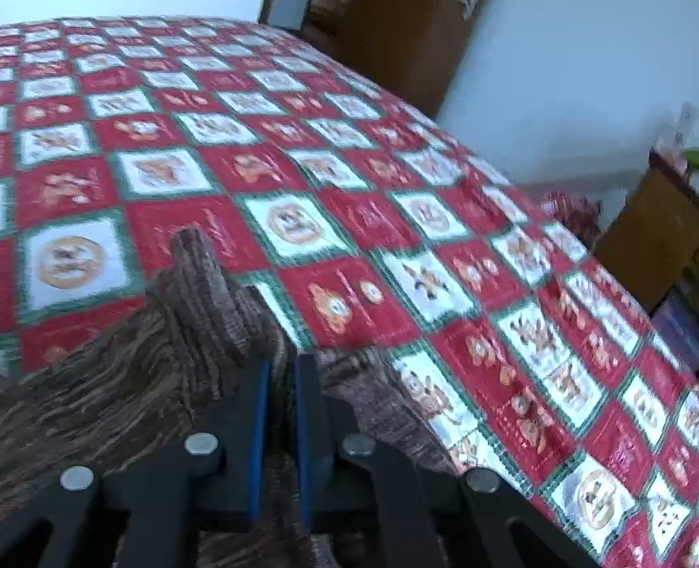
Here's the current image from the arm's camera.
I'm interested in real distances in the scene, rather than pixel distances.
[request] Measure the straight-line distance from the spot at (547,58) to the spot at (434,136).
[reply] Approximately 1.59 metres
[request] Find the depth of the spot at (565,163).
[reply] Approximately 1.79 metres
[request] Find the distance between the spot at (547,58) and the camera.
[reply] Approximately 1.67 metres
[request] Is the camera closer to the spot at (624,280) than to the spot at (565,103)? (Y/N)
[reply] Y
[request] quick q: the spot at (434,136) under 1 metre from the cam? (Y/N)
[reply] Y
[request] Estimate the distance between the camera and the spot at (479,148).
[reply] Approximately 2.11 metres
